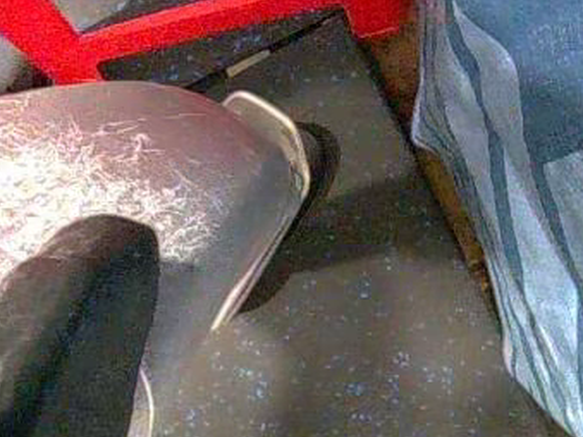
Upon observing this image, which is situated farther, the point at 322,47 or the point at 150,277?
the point at 322,47

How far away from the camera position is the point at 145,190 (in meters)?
0.139

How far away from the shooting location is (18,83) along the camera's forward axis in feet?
2.167

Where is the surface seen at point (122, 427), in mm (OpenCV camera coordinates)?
(-22, 28, 90)

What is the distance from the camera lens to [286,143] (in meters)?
0.310

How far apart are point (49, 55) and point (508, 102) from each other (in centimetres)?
39.9

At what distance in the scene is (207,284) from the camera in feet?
0.465

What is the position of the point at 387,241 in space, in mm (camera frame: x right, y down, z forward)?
(89, 22, 643)

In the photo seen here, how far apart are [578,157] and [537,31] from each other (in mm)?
48

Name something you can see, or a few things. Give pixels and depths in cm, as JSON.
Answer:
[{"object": "dark speckled floor mat", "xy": [358, 365], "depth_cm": 65.7}]

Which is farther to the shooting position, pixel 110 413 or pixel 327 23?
pixel 327 23

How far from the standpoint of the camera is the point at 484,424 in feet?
2.114

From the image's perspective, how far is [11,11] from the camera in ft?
1.579

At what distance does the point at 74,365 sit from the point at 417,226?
58.5cm

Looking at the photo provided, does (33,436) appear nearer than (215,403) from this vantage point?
Yes

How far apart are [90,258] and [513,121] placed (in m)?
0.256

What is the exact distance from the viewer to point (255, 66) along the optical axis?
65.3 centimetres

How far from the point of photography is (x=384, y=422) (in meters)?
0.658
